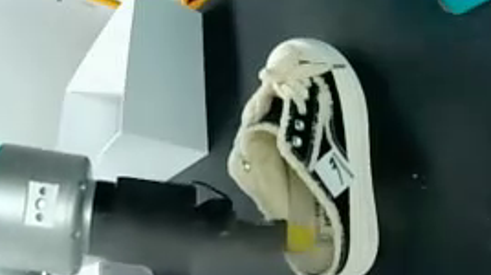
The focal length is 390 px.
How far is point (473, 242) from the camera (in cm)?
26.9
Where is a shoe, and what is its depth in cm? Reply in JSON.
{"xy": [297, 160], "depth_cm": 31.6}
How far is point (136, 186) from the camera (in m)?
0.278
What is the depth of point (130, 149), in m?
0.526
